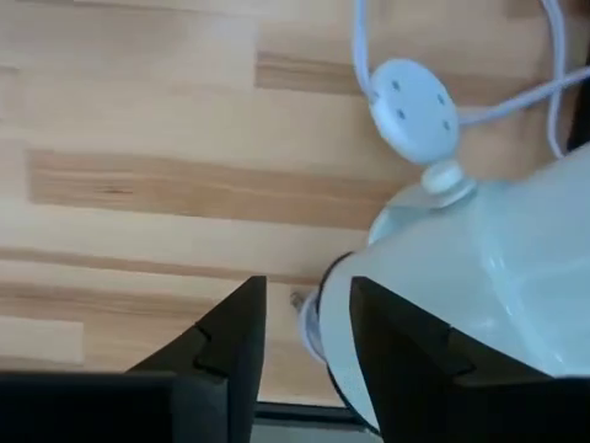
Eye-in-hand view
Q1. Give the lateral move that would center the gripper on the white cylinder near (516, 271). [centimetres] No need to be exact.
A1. right: 7

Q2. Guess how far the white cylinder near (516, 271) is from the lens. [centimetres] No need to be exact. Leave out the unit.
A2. 13

